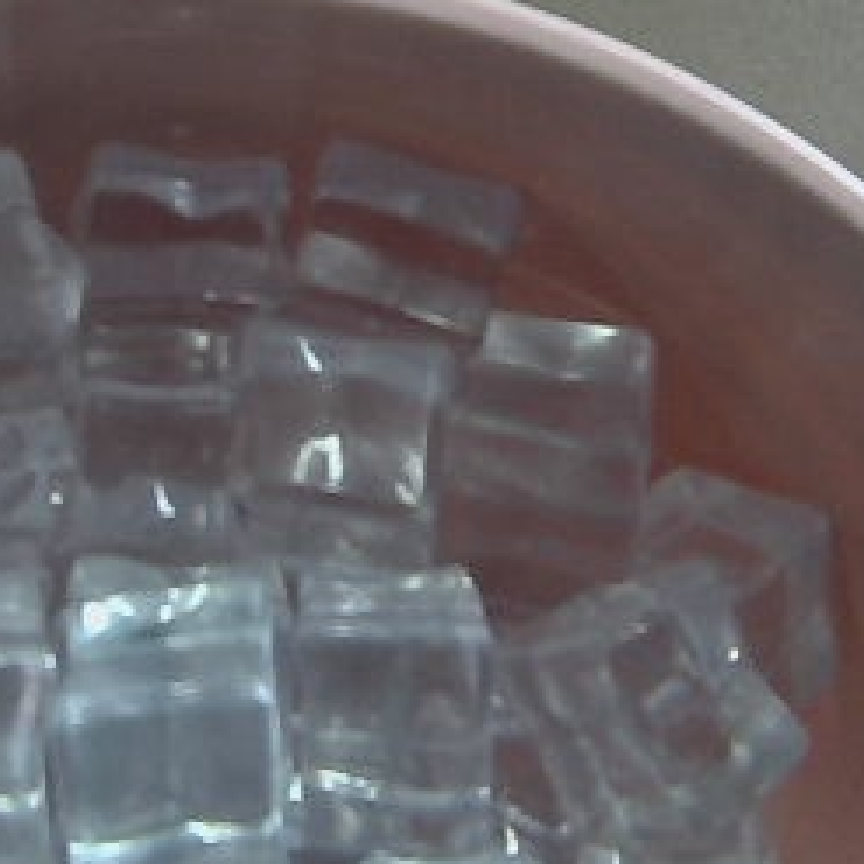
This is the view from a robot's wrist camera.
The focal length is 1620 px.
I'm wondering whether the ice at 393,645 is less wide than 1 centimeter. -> No
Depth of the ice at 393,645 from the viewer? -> 7.0 inches
